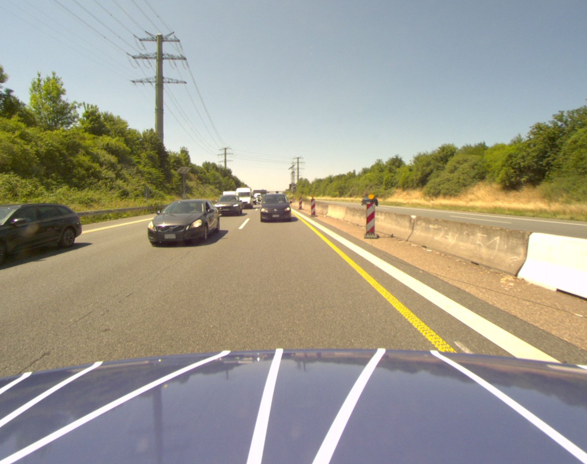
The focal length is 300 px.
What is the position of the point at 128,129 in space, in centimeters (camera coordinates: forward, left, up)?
(4878, 2843, 1760)

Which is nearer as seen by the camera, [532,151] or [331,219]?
[331,219]

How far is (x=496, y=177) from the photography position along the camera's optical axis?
3851cm

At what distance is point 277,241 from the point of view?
35.0 ft

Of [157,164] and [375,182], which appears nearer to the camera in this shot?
[157,164]

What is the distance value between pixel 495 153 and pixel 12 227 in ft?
157

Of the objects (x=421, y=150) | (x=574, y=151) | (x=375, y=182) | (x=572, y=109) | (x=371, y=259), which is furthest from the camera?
(x=375, y=182)

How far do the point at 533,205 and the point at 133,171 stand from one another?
43.0 m

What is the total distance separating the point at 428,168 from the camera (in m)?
54.6

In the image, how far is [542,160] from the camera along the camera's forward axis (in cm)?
3171

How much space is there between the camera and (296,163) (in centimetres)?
5495

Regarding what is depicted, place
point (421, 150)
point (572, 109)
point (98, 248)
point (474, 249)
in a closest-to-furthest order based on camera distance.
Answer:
point (474, 249) < point (98, 248) < point (572, 109) < point (421, 150)

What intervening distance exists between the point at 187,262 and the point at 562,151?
38820 mm

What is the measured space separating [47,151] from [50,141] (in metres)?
0.92

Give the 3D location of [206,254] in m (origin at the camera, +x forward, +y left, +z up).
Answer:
(8.57, 2.50, -0.61)

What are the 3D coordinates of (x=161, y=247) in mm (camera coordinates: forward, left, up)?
(9862, 4387, -478)

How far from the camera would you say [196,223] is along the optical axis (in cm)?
957

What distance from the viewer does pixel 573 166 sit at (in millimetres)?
27486

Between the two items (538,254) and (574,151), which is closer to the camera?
(538,254)

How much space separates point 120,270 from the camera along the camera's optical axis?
22.6 feet

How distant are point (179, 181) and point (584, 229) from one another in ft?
167

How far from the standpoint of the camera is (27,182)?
19903 mm

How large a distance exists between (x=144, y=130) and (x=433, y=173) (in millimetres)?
52504
